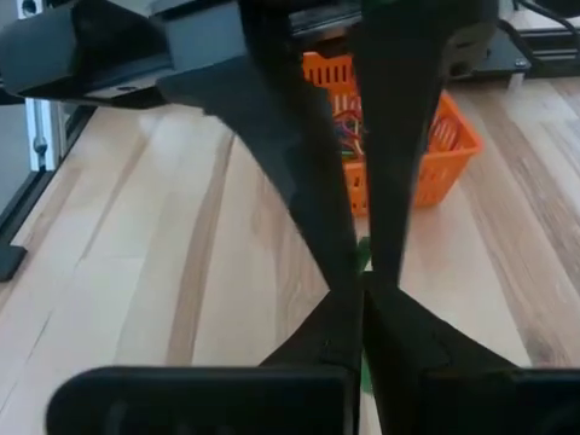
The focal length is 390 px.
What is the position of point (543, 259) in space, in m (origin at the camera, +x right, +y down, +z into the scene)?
(0.159, 0.026, 0.232)

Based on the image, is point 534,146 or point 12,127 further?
point 12,127

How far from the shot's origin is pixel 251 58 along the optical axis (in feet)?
0.308

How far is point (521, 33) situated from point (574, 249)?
289 mm

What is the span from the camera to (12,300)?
0.251 metres

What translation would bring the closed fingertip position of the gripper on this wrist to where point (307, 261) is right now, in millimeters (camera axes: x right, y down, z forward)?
(-9, 9, 142)

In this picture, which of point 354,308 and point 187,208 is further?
point 187,208

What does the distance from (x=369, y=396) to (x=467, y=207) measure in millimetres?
151

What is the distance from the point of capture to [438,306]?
0.716 feet

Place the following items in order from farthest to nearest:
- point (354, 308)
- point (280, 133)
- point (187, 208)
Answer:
point (187, 208) → point (280, 133) → point (354, 308)

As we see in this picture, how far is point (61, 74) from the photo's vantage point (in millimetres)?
110

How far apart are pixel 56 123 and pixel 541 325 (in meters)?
0.388

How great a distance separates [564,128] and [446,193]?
157 mm

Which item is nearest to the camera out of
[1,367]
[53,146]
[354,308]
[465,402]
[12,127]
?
[465,402]

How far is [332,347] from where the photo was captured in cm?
6.4

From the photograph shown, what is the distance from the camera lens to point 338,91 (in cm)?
34.1

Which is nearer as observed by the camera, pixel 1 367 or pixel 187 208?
pixel 1 367

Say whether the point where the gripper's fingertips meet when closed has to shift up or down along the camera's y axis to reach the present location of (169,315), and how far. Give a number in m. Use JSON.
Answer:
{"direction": "down", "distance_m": 0.037}

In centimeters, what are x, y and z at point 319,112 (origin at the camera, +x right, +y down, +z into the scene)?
(1.0, -3.4, 12.8)

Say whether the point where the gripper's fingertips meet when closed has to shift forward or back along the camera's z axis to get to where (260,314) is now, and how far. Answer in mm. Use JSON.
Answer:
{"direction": "forward", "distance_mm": 119}

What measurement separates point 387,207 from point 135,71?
0.282 ft

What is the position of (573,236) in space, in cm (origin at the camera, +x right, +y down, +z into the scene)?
(18.7, 1.2, 24.1)

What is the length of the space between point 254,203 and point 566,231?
0.706 ft

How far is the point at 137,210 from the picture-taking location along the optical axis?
11.66 inches

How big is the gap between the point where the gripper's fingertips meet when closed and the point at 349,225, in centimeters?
2.1

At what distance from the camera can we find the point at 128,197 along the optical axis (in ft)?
1.005

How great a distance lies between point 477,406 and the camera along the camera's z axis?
0.135ft
